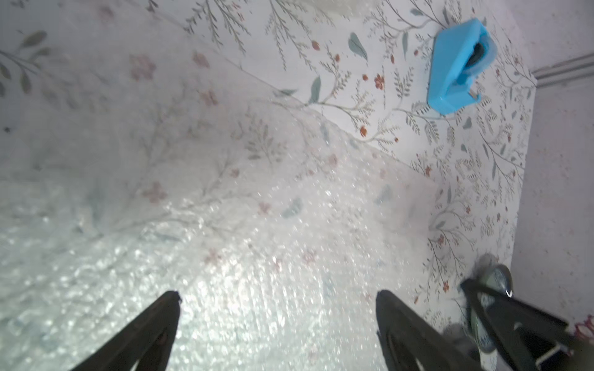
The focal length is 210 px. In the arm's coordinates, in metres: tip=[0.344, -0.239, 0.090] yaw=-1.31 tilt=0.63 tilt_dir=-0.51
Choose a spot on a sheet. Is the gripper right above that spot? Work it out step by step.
Sheet: at (225, 240)
Where the gripper would land: (240, 247)
Error right in the picture ≈ -0.012 m
Error up in the picture ≈ 0.007 m
Picture right, in the arm's axes = (cos(yaw), sin(yaw)) = (cos(-1.31), sin(-1.31)) = (0.258, -0.966)
Picture up, in the arm's axes = (-sin(yaw), cos(yaw)) = (0.966, 0.258)
Move = error right · picture right + error up · picture up = -0.012 · (0.258, -0.966) + 0.007 · (0.966, 0.258) = (0.004, 0.013) m
Goal = tip + move = (0.344, -0.239) + (0.004, 0.013) = (0.348, -0.226) m
Length of the move = √(0.004² + 0.013²) = 0.014 m
Lined up (within 0.02 m)? 0.014 < 0.02, so yes
